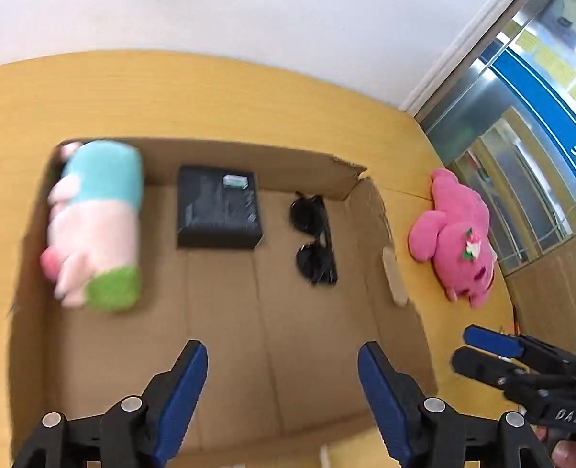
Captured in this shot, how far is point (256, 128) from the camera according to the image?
0.523 metres

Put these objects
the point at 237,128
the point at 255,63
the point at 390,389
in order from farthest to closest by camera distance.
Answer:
1. the point at 255,63
2. the point at 237,128
3. the point at 390,389

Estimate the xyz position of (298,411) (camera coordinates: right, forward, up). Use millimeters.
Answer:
(13, 289, -199)

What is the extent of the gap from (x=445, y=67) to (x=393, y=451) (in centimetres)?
102.9

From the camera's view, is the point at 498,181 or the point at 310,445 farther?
the point at 498,181

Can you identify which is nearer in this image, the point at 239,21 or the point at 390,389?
the point at 390,389

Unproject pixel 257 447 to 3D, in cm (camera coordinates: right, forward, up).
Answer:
(-3.0, 23.8, -21.3)

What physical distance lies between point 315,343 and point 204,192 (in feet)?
0.746

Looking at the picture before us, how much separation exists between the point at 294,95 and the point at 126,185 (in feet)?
1.652

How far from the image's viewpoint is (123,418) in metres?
0.059

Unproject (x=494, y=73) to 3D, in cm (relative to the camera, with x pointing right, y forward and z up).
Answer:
(65.1, 66.0, 53.5)

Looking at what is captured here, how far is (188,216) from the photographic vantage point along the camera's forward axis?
0.313 meters

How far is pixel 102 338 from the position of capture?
0.249 meters

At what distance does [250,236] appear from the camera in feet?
1.131

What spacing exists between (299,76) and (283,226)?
0.518 metres

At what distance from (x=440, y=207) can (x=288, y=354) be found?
0.464 meters

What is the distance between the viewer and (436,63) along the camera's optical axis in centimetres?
73.2

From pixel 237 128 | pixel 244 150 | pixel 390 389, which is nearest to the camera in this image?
pixel 390 389

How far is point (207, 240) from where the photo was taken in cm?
33.3

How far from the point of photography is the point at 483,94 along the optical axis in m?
0.717

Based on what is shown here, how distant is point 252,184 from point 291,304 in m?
0.160

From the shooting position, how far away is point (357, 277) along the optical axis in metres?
0.421

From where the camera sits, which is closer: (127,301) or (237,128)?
(127,301)
